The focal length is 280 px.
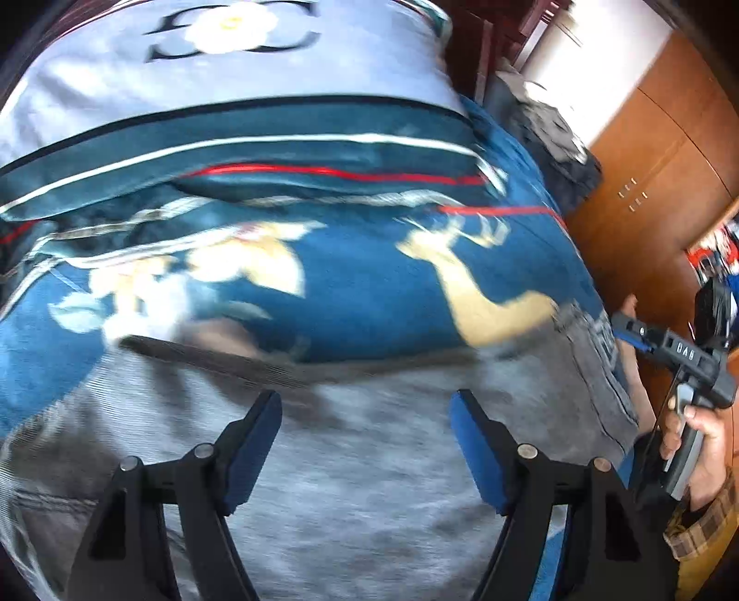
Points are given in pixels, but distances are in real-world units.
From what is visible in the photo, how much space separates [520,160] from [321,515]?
525 millimetres

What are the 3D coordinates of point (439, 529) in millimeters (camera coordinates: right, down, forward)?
(44, 124, 129)

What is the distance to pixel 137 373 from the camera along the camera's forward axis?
0.382ft

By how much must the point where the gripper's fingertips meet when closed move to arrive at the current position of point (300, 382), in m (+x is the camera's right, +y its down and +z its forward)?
(-0.034, 0.000, 0.017)

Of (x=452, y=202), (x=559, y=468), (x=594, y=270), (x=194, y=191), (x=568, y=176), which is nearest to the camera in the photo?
(x=559, y=468)

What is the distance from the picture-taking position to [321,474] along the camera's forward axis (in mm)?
124

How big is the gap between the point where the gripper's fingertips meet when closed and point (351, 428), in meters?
0.022

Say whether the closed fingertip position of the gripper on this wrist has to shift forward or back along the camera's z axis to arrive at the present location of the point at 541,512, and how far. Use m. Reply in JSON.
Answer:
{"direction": "back", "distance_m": 0.085}

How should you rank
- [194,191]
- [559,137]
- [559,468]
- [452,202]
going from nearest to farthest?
1. [559,468]
2. [194,191]
3. [452,202]
4. [559,137]

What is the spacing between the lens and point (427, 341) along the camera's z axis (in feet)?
0.661

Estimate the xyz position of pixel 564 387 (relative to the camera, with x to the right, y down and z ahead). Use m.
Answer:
(0.182, 0.063, 0.207)

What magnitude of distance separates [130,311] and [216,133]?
0.158 metres

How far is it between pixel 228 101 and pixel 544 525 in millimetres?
309

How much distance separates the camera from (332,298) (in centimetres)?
19.3

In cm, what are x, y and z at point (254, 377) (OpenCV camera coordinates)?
(-6.0, 3.2, 14.5)

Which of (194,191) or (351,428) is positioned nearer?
(351,428)

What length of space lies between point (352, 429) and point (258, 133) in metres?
0.235

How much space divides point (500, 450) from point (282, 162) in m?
0.245

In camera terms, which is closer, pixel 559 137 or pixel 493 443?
pixel 493 443

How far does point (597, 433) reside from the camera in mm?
190

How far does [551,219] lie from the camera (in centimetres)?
32.2

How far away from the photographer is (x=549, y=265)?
280 millimetres

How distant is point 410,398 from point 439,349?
0.199 feet

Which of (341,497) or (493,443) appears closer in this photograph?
(493,443)

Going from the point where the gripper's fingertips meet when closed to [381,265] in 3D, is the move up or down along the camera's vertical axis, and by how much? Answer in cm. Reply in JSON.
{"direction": "up", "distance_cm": 7.5}

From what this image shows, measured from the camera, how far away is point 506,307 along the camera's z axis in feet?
0.767

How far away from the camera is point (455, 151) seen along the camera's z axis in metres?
0.250
